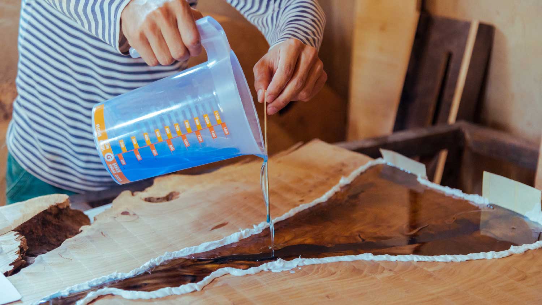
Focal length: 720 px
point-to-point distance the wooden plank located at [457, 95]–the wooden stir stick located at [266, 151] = 30.4 in
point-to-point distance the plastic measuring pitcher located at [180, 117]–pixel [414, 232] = 15.0 in
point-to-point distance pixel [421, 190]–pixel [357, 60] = 30.6 in
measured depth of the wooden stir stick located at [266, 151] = 37.0 in
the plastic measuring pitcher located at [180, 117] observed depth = 35.9 in
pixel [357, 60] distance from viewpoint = 74.2 in
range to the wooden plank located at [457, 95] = 62.1 in
